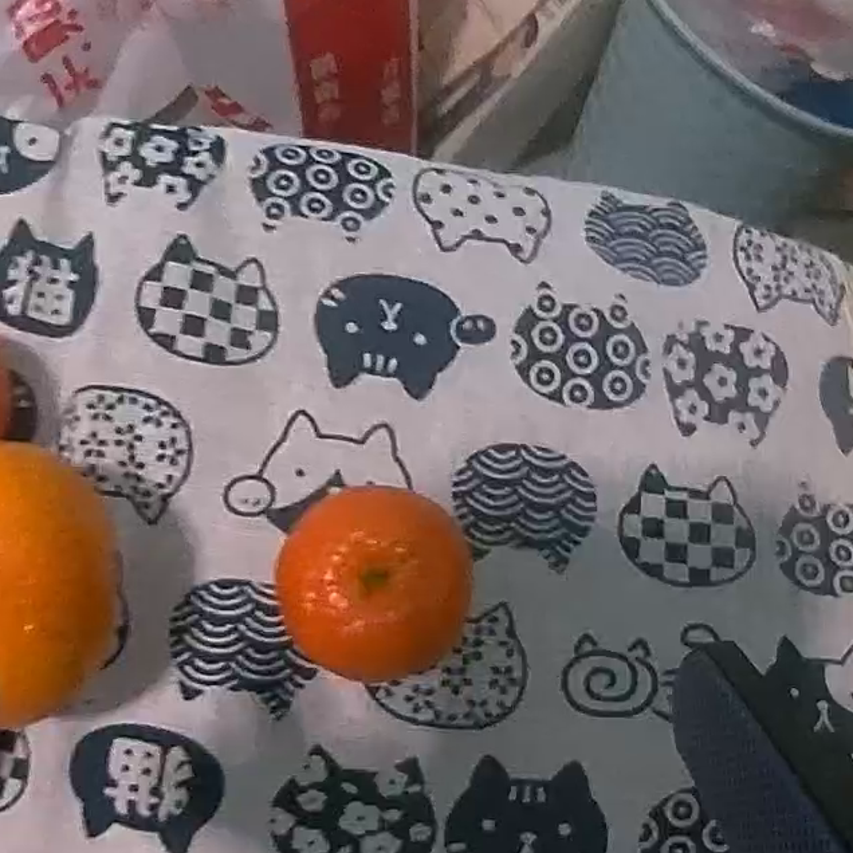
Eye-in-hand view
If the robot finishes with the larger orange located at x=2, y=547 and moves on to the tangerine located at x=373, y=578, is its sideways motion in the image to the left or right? Right.
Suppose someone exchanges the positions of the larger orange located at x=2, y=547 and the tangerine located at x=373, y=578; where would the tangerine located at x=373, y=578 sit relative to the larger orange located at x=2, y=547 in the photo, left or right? Left.
